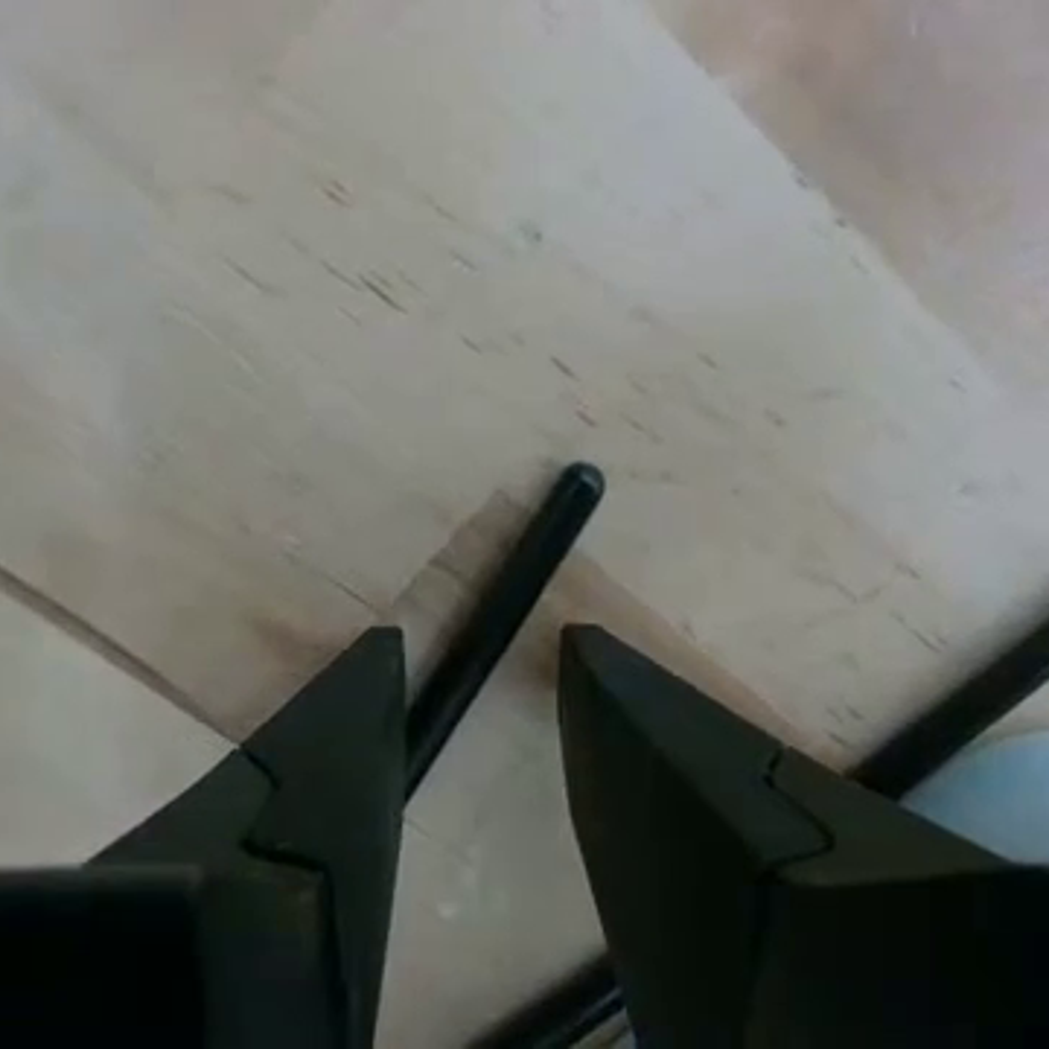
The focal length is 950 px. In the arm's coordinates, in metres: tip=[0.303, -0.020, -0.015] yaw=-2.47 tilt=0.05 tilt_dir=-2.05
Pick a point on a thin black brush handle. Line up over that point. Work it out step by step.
Thin black brush handle: pixel (505, 616)
Going straight down, the gripper lands at: (505, 678)
Offset right in the picture ~ -0.001 m
Offset up in the picture ~ 0.008 m
Picture right, in the arm's axes = (cos(yaw), sin(yaw)) = (cos(-2.47), sin(-2.47)) = (-0.783, -0.622)
Picture up, in the arm's axes = (-sin(yaw), cos(yaw)) = (0.622, -0.783)
Move = offset right * picture right + offset up * picture up = -0.001 * (-0.783, -0.622) + 0.008 * (0.622, -0.783) = (0.006, -0.006) m
Target = tip + move = (0.303, -0.020) + (0.006, -0.006) = (0.309, -0.026) m
Distance to move = sqrt(0.006**2 + (-0.006)**2) = 0.008 m
Lined up before moving (within 0.02 m)? 0.008 < 0.02, so yes
